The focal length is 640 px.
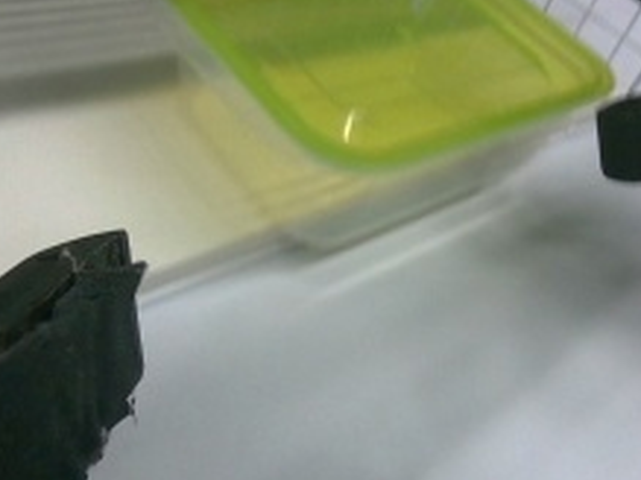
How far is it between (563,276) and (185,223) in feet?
0.48

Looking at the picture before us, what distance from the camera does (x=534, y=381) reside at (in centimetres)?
20.8

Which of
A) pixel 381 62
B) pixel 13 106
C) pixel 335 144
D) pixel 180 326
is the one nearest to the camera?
pixel 335 144

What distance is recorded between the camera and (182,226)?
0.645 ft

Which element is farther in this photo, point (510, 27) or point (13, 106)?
point (510, 27)

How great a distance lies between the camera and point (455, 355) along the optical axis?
0.680 feet

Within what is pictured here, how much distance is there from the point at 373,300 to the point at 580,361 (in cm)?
7.9

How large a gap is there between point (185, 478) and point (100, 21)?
17.8 cm

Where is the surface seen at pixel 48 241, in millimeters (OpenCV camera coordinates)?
(-74, 0, 181)

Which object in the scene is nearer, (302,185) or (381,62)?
(302,185)

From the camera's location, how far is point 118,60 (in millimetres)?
240

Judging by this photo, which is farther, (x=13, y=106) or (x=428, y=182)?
(x=428, y=182)

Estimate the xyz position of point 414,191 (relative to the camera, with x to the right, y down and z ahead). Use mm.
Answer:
(37, -19, 247)

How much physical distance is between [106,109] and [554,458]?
0.605ft

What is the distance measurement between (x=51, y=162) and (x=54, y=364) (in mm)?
149

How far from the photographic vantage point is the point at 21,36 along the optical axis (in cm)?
23.4

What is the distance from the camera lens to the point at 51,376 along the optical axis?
2.59 inches

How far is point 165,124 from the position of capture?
224 mm

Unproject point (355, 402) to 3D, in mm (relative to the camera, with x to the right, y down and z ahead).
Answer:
(11, 48, 187)

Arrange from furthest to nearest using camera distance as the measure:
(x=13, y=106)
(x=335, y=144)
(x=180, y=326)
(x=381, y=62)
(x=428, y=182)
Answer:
1. (x=381, y=62)
2. (x=428, y=182)
3. (x=13, y=106)
4. (x=180, y=326)
5. (x=335, y=144)

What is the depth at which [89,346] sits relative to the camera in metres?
0.07

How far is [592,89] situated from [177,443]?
0.18 m

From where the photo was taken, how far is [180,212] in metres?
0.20
